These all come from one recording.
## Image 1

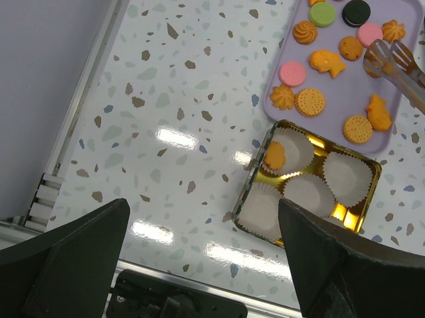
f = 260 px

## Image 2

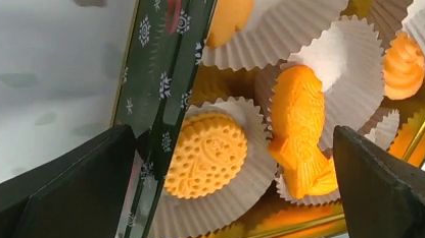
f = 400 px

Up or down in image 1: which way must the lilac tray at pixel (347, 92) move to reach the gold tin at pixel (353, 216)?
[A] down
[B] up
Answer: [A] down
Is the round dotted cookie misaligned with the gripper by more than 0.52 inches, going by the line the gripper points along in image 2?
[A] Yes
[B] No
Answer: [A] Yes
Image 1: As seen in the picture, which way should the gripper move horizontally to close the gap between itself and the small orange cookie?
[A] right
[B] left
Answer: [A] right
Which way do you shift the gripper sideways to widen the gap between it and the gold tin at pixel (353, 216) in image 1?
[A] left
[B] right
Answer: [A] left
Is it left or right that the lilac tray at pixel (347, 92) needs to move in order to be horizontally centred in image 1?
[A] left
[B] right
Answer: [A] left
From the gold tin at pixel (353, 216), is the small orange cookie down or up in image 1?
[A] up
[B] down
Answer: [A] up
